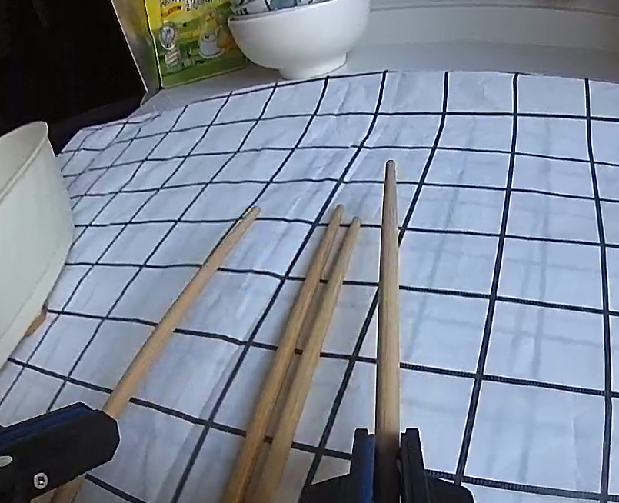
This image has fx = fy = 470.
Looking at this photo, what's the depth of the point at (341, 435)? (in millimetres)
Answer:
around 149 millimetres
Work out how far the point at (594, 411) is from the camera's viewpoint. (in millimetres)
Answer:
around 128 millimetres
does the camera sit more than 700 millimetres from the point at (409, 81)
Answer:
no
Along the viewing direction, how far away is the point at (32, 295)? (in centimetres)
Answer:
around 24.3 centimetres
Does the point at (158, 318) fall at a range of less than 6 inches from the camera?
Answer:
no
